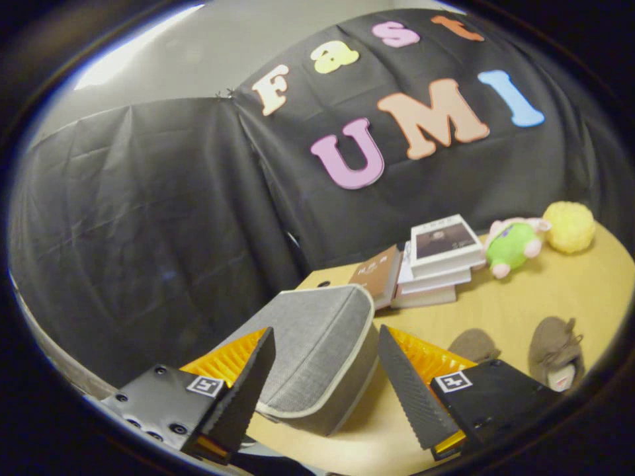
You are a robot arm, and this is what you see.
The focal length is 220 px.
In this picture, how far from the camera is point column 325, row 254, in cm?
109.4cm
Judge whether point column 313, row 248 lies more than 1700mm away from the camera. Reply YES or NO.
NO
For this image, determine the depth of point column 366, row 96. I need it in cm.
68.7cm
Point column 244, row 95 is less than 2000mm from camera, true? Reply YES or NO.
YES
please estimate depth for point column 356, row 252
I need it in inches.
39.4in
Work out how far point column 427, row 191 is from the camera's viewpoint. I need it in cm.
73.7cm
